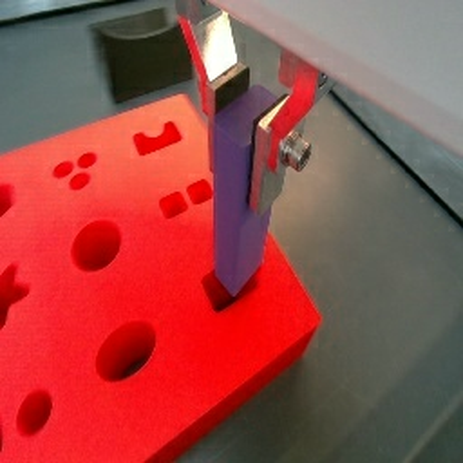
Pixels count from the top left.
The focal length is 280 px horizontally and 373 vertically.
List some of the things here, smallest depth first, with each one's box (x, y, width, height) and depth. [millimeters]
- red board with holes: [0, 96, 320, 367]; 188 mm
- dark gray block: [92, 9, 100, 94]; 363 mm

